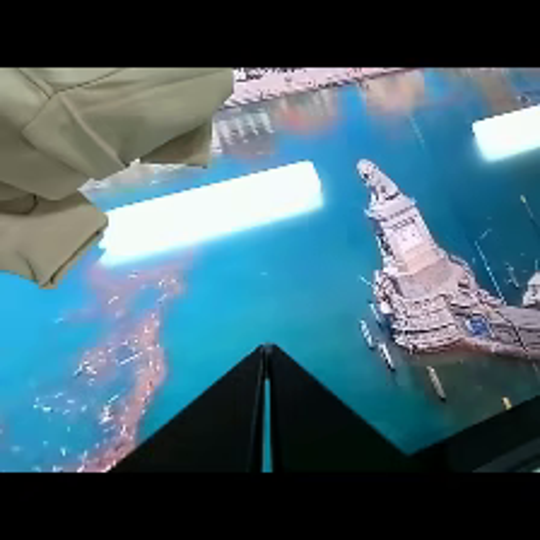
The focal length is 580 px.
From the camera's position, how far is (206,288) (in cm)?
51.5

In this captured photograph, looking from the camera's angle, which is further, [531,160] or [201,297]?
[531,160]

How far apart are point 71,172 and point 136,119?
0.070 metres

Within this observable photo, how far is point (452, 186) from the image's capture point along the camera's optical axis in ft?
1.988

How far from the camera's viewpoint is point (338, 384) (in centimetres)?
51.8

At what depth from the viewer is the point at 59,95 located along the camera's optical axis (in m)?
0.431

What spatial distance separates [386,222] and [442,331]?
0.118m

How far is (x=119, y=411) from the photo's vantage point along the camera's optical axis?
0.469m

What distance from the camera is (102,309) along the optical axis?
489 mm

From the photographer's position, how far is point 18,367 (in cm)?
46.1

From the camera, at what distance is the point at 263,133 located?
57.5cm

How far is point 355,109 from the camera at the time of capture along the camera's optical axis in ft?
1.996

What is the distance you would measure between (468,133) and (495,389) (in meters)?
0.276

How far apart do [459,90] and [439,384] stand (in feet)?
1.095

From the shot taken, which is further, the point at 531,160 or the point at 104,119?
the point at 531,160

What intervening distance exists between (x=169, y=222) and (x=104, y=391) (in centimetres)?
15.9

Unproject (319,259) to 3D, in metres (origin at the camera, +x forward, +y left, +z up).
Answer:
(0.548, -0.064, 0.019)

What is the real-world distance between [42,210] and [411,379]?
364 mm

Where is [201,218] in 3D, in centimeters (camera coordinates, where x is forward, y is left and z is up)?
(53.3, 4.7, 5.6)

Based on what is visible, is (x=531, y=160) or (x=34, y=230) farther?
(x=531, y=160)

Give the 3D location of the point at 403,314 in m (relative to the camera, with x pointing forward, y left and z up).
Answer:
(0.551, -0.144, -0.034)
